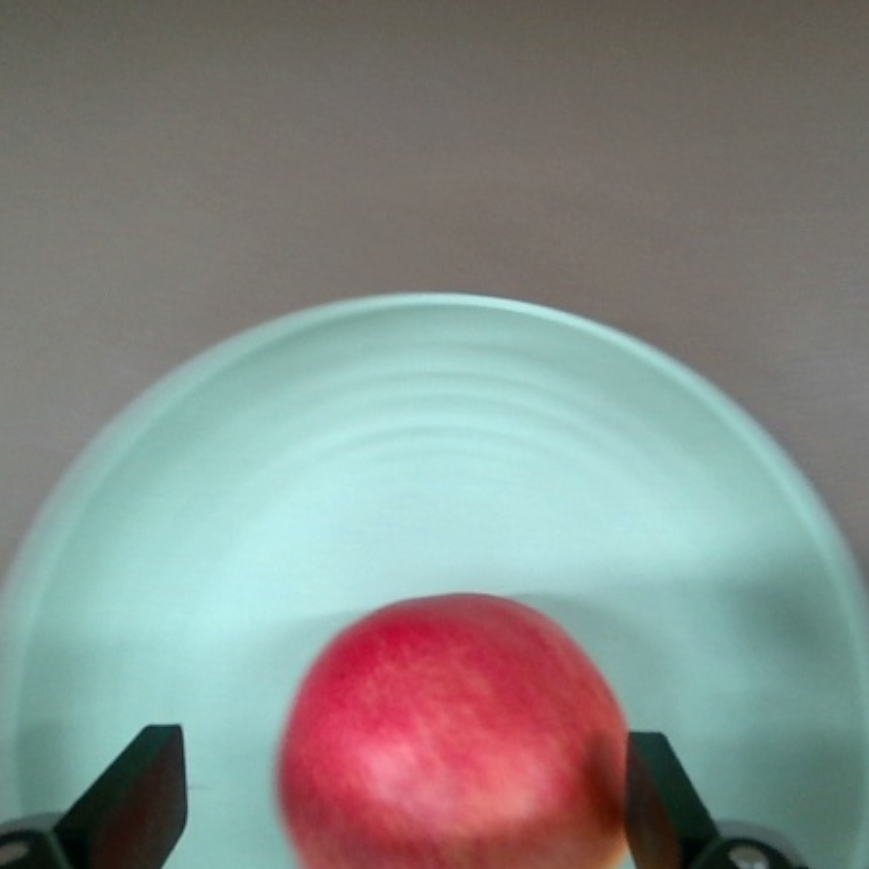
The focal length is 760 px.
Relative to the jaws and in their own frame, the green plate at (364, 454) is 1.7 cm to the left, 5.8 cm up and 6.0 cm forward.
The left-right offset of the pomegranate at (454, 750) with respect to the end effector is 0.9 cm to the right.
